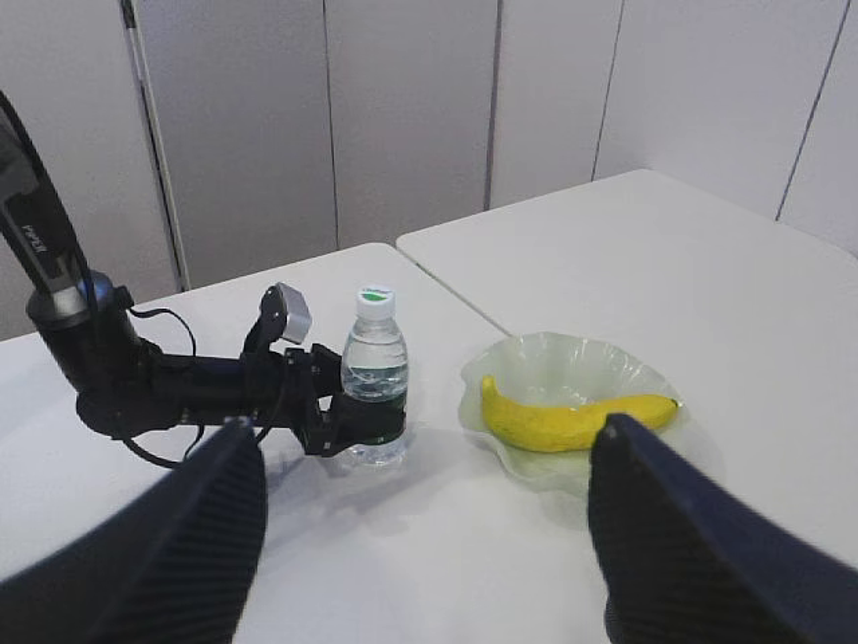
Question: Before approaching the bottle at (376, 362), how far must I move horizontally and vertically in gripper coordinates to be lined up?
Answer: left 4 cm, then down 21 cm

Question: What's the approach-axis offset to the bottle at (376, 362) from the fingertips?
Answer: 39 cm

